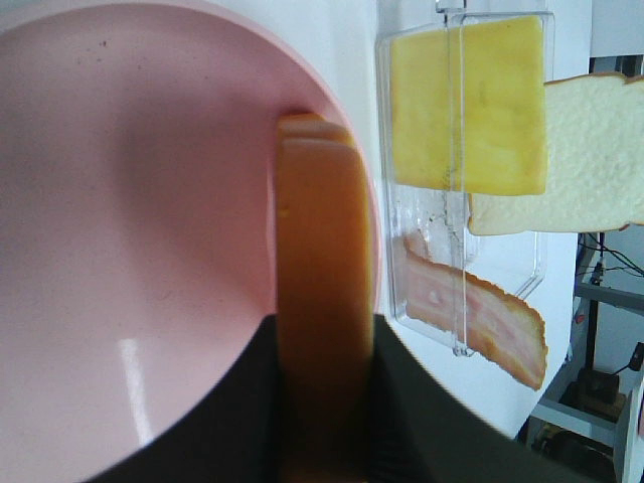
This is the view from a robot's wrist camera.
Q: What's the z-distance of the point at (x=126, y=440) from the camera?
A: Looks like 18cm.
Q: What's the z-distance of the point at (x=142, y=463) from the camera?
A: Looks like 6cm.
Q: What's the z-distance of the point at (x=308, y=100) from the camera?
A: Looks like 20cm.
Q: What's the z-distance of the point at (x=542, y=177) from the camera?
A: Looks like 23cm.
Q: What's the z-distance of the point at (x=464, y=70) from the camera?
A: Looks like 24cm.
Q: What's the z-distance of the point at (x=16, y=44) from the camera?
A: Looks like 12cm.
